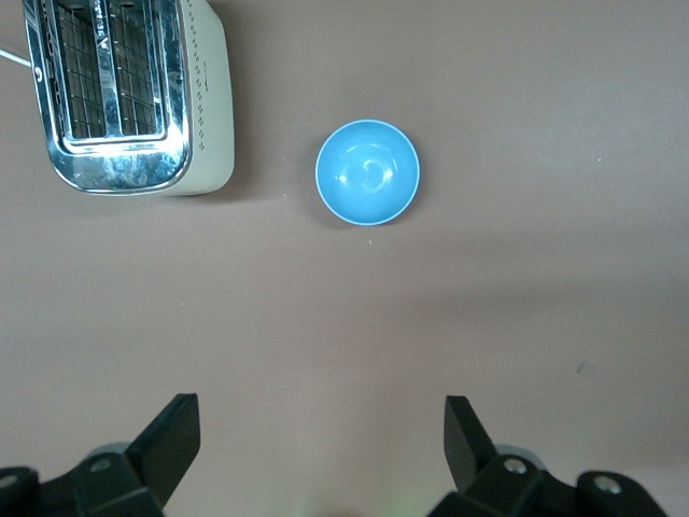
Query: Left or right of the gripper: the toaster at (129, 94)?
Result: Left
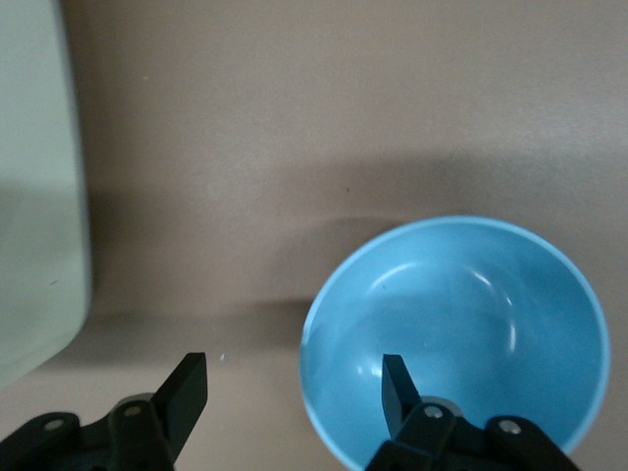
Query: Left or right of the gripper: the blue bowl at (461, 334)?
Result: Right
